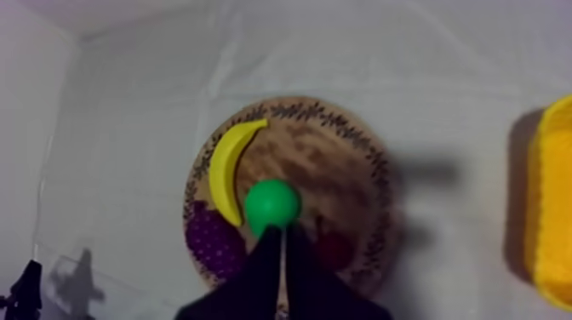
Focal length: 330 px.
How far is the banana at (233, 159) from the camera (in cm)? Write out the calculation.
Physical span ≈ 12.4 cm
Edge pixels: (220, 213), (244, 122)
Span in the image = √((244 - 220)² + (213 - 122)²) = 94 px
Distance = focal length × physical span / span in the image = 330 × 12.4 / 94 = 43.5 cm
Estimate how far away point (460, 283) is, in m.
0.329
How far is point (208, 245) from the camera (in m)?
0.395
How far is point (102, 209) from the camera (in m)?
0.546
